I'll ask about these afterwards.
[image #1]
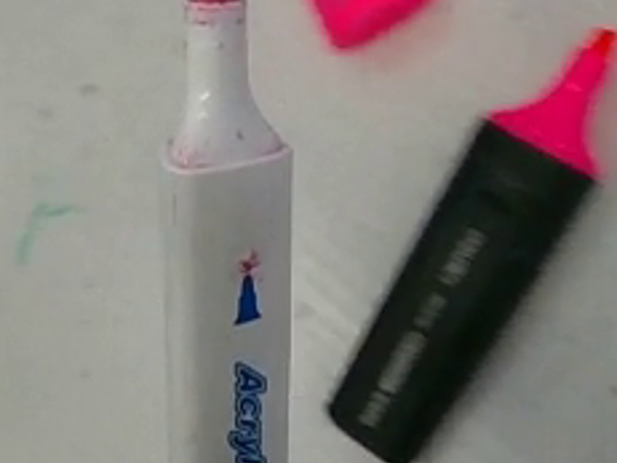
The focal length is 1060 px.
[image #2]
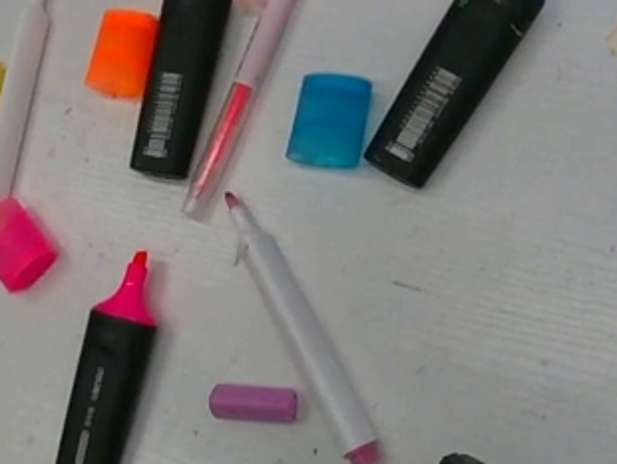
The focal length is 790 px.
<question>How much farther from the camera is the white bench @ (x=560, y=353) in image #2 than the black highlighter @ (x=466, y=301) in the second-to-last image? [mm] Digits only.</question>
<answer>39</answer>
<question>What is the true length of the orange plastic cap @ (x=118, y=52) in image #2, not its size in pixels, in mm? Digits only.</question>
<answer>34</answer>
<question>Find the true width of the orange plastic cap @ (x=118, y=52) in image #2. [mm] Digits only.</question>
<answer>24</answer>
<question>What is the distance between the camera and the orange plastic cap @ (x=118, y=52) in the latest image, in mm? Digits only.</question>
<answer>309</answer>
